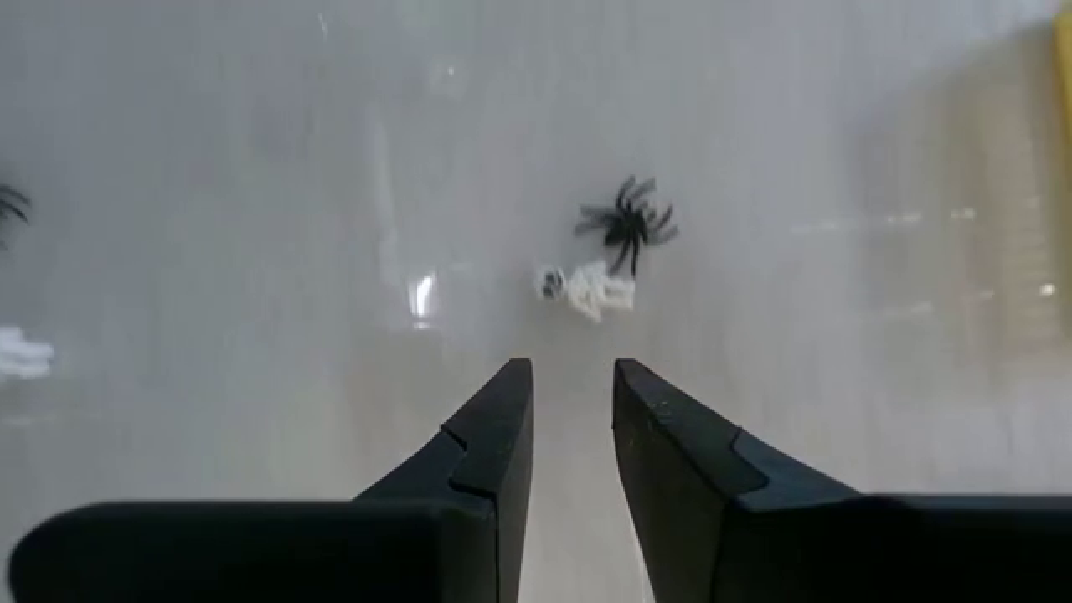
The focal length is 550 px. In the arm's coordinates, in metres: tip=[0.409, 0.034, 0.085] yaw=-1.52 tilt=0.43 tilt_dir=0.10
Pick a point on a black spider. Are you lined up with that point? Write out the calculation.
Black spider: at (633, 225)
Where the gripper would land: (568, 367)
Offset right in the picture: about 0.023 m
Offset up in the picture: about 0.050 m
Picture right, in the arm's axes = (cos(yaw), sin(yaw)) = (cos(-1.52), sin(-1.52)) = (0.051, -0.999)
Picture up, in the arm's axes = (-sin(yaw), cos(yaw)) = (0.999, 0.051)
Move = offset right * picture right + offset up * picture up = 0.023 * (0.051, -0.999) + 0.050 * (0.999, 0.051) = (0.051, -0.020) m
New position = tip + move = (0.409, 0.034) + (0.051, -0.020) = (0.460, 0.014) m
Distance to move = sqrt(0.051^2 + (-0.020)^2) = 0.055 m
Lined up (within 0.02 m)? 0.055 >= 0.02, so no
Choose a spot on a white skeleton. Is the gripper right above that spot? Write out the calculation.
White skeleton: at (593, 290)
Where the gripper would land: (568, 367)
Offset right in the picture: about 0.008 m
Offset up in the picture: about 0.027 m
Picture right, in the arm's axes = (cos(yaw), sin(yaw)) = (cos(-1.52), sin(-1.52)) = (0.051, -0.999)
Picture up, in the arm's axes = (-sin(yaw), cos(yaw)) = (0.999, 0.051)
Move = offset right * picture right + offset up * picture up = 0.008 * (0.051, -0.999) + 0.027 * (0.999, 0.051) = (0.027, -0.007) m
New position = tip + move = (0.409, 0.034) + (0.027, -0.007) = (0.436, 0.027) m
Distance to move = sqrt(0.027^2 + (-0.007)^2) = 0.028 m
Lined up (within 0.02 m)? 0.028 >= 0.02, so no
